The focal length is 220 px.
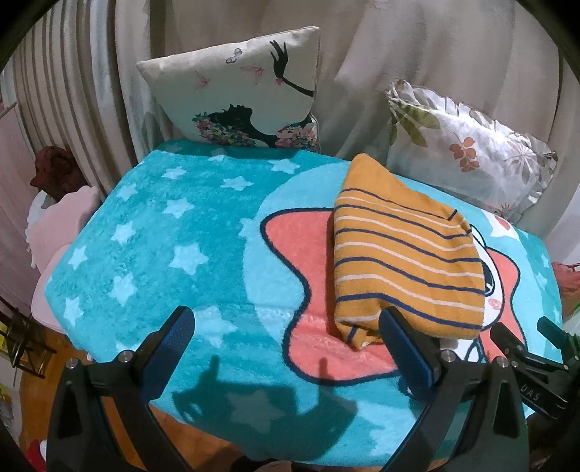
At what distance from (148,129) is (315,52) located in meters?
0.447

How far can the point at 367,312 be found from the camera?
7.81 inches

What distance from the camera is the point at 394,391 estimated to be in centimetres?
18.9

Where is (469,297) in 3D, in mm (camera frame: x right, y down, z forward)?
(211, 62, 189)

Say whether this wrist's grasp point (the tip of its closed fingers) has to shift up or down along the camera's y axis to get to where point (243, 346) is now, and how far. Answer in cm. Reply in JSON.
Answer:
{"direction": "down", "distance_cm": 7.6}

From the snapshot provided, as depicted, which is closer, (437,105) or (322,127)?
(437,105)

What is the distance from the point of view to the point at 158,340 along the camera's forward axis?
0.240ft

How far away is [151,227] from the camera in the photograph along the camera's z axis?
1.054ft

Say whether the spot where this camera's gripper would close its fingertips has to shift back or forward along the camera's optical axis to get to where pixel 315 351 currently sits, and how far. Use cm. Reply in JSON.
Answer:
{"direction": "forward", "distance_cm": 9.2}

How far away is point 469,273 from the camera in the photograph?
0.687ft

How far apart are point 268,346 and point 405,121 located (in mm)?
442

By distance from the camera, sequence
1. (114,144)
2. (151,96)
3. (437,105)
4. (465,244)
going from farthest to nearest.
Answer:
(114,144) > (151,96) > (437,105) > (465,244)

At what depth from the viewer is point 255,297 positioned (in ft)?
0.857

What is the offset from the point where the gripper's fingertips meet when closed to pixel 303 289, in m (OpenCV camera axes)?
(0.020, 0.021, 0.141)

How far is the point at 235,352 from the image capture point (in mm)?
218

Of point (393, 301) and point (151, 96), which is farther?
point (151, 96)

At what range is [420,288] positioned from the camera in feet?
0.690

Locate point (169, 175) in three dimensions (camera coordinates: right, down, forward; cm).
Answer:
(-24.8, -14.5, 40.6)

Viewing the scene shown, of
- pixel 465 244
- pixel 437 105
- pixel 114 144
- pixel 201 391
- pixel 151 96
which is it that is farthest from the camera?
pixel 114 144

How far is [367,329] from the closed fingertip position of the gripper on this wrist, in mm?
119

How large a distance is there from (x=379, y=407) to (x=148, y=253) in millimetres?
368

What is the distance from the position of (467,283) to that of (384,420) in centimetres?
18.5

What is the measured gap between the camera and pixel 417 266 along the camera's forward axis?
0.227 meters

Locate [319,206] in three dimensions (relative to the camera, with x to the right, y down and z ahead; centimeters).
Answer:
(5.2, -6.3, 36.2)

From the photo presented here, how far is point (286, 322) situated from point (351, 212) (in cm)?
15.6

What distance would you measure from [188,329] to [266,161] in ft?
1.302
